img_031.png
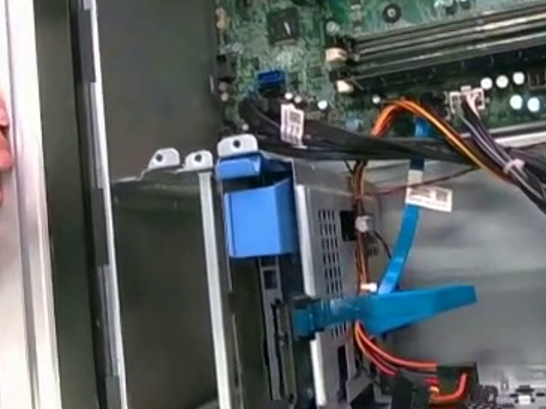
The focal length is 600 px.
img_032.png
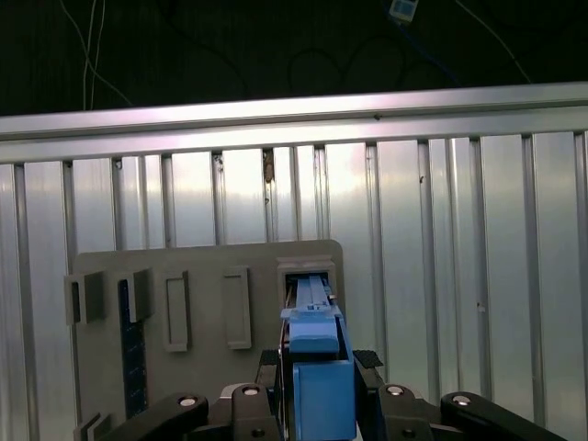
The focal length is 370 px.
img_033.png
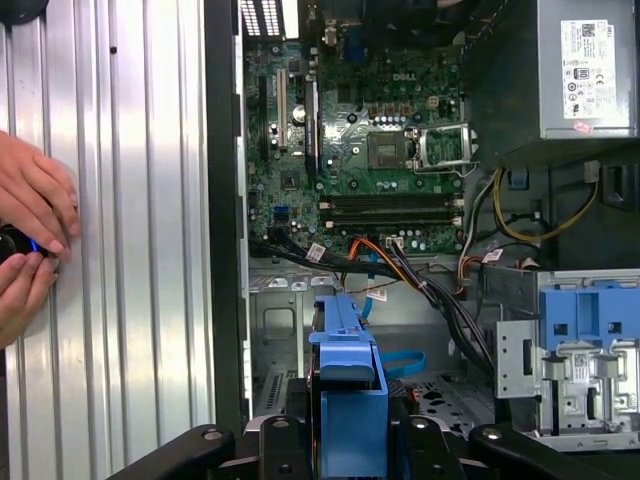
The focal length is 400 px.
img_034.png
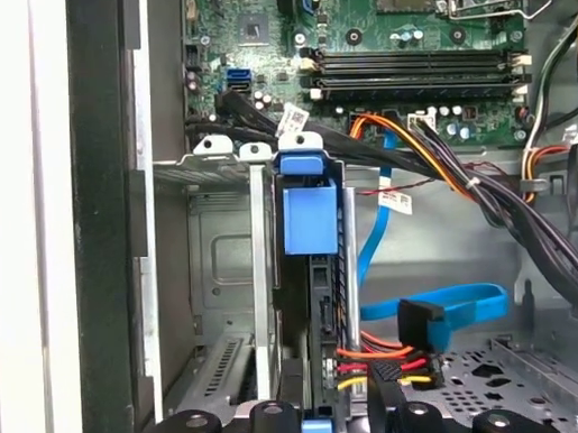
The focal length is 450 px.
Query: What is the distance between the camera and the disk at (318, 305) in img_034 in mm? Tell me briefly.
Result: Estimated at 182 millimeters.
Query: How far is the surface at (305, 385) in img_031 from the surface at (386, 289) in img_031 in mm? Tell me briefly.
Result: 83 millimeters or so.
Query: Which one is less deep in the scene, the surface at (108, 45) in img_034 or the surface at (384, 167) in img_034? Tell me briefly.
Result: The surface at (108, 45) in img_034 is the nearer one.
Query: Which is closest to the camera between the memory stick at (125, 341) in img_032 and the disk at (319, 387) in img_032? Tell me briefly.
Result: The disk, I think.
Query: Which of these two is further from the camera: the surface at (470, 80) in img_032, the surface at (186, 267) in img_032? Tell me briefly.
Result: I'd go with the surface at (470, 80) in img_032.
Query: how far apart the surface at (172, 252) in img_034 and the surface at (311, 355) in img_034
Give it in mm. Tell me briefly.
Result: About 129 millimeters.
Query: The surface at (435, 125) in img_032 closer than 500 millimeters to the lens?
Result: yep
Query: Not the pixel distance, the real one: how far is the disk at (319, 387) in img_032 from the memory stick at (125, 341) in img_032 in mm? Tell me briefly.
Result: It comes to 186 millimeters.
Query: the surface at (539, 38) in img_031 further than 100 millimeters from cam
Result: yep
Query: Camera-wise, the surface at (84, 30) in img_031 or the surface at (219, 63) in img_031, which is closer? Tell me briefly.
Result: The surface at (84, 30) in img_031, by the look of it.
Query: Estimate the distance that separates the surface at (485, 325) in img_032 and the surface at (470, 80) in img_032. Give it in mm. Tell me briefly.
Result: I'd say 1042 millimeters.
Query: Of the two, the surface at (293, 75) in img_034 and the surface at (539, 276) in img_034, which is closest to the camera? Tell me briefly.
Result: Closer: the surface at (539, 276) in img_034
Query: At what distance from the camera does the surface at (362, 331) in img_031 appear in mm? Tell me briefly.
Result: About 281 millimeters.
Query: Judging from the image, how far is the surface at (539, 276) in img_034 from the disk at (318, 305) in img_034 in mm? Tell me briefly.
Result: Roughly 172 millimeters.
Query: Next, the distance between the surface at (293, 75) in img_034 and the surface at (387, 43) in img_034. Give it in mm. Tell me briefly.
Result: Close to 72 millimeters.
